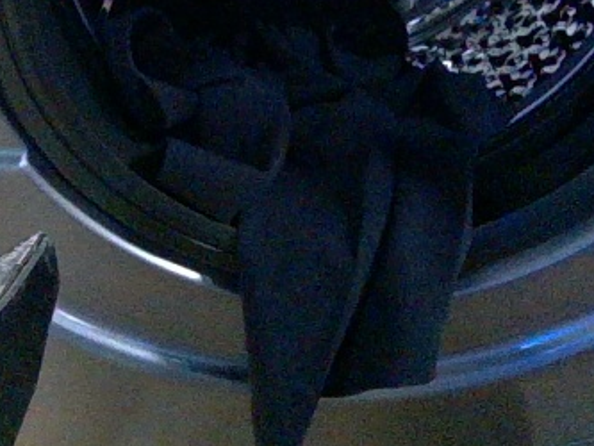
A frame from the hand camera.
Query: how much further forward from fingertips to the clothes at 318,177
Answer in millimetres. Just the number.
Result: 266
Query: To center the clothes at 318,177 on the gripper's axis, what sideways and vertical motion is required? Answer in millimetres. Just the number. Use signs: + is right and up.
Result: (17, -163)
